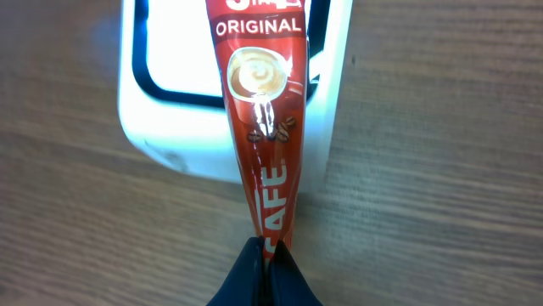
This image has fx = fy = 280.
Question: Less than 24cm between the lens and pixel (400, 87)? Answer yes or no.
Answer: yes

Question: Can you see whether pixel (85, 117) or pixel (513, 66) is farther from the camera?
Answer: Pixel (85, 117) is deeper.

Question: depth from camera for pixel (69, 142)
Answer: 17.8cm or so.

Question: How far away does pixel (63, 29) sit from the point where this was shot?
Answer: That's 19.6cm.

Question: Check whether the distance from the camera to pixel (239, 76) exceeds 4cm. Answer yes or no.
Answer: yes

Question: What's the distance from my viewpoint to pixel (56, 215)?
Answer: Estimated at 16.9cm.

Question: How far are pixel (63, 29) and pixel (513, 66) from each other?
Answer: Approximately 29.2cm.

